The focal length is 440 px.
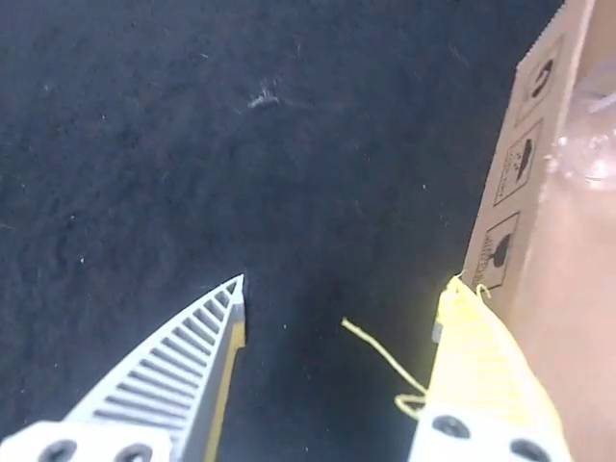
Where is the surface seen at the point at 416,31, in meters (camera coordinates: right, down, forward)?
(0.051, -0.083, 0.189)

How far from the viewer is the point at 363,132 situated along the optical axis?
17.7cm

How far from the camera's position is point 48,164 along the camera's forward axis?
18.1 centimetres

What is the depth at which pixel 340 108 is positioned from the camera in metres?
0.180

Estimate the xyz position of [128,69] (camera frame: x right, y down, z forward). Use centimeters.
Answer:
(-7.3, -6.7, 19.1)

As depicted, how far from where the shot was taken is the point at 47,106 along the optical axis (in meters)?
0.188

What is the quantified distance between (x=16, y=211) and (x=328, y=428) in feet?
0.479

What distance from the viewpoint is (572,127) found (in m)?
0.171

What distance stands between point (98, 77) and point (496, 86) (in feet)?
0.551

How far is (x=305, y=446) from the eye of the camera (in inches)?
5.81

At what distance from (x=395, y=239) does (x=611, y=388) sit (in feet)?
0.286

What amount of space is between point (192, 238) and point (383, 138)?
3.35 inches

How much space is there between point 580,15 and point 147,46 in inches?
6.44

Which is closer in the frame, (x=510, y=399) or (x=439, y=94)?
(x=510, y=399)

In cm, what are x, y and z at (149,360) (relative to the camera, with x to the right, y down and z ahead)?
(-3.2, 2.9, 9.5)

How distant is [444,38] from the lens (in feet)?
0.612

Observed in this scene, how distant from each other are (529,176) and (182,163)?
0.125m

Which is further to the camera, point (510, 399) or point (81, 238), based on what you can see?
point (81, 238)

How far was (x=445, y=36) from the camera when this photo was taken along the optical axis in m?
0.187

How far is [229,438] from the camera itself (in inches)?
5.87

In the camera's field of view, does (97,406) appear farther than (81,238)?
No
